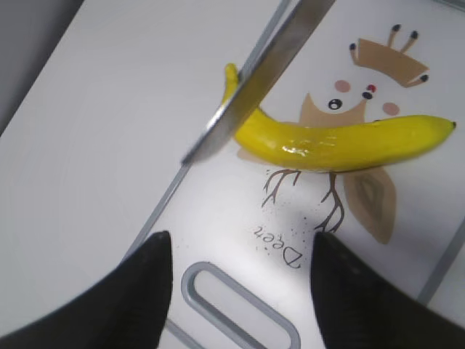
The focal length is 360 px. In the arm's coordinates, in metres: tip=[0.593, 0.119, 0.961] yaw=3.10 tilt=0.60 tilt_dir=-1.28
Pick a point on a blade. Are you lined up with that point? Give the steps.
Blade: at (254, 81)
Where the gripper would land if it went straight down: (286, 247)
Error right in the image ≈ -0.024 m
Error up in the image ≈ 0.146 m
Image right, in the arm's axes = (cos(yaw), sin(yaw)) = (cos(3.10), sin(3.10)) = (-0.999, 0.042)
Image up, in the arm's axes = (-sin(yaw), cos(yaw)) = (-0.042, -0.999)
Move = error right × image right + error up × image up = -0.024 × (-0.999, 0.042) + 0.146 × (-0.042, -0.999) = (0.018, -0.147) m
Goal = tip + move = (0.593, 0.119) + (0.018, -0.147) = (0.611, -0.028) m
Distance to move = √(0.018² + (-0.147)²) = 0.148 m
Lined up (within 0.02 m)? 0.148 ≥ 0.02, so no
